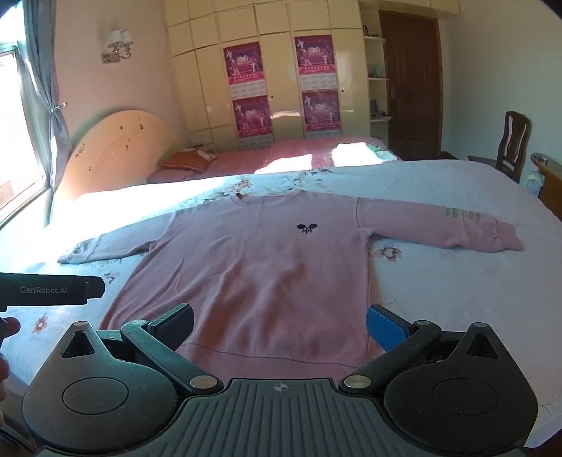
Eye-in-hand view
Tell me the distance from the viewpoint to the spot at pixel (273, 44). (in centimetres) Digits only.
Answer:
214.3
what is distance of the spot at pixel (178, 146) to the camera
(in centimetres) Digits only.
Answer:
249.5
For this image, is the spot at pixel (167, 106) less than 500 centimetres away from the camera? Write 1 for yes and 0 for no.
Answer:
1
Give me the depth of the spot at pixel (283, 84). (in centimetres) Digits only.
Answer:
241.9
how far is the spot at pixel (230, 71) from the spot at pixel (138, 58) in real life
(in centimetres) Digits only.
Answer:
101.5
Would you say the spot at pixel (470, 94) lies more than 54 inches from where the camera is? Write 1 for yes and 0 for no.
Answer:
1
